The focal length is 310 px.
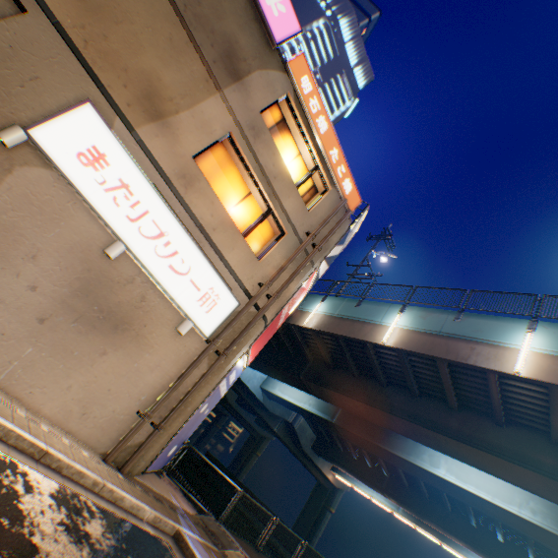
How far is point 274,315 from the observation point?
11.5m

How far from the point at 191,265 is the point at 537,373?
37.7 ft

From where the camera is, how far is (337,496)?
126ft

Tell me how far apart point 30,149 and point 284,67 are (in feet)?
26.6

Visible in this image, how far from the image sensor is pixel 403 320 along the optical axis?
1463cm

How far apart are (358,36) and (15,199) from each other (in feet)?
226

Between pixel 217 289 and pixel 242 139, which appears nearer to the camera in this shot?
pixel 217 289

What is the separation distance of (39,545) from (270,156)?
10.3 meters

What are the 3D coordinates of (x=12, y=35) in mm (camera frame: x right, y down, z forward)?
(-5175, -4709, 6352)

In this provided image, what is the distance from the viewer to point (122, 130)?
7.68 m

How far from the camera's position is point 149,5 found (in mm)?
7963

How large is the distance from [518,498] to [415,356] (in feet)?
28.6

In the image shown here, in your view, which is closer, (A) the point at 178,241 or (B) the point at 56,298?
(B) the point at 56,298

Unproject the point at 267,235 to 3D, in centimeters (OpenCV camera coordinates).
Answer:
(-41, -154, 1143)

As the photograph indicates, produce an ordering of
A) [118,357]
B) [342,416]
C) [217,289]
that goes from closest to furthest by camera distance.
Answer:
1. [118,357]
2. [217,289]
3. [342,416]

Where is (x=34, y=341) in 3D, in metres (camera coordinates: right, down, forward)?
(-5.19, 1.36, 6.73)

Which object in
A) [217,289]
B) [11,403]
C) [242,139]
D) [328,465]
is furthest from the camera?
[328,465]

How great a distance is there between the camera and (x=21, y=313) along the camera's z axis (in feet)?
21.5

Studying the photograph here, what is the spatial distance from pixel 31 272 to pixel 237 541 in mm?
9734

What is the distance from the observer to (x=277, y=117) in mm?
11466

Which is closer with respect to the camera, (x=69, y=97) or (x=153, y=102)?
(x=69, y=97)

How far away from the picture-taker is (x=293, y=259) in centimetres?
1104

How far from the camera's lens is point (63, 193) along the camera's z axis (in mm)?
6969
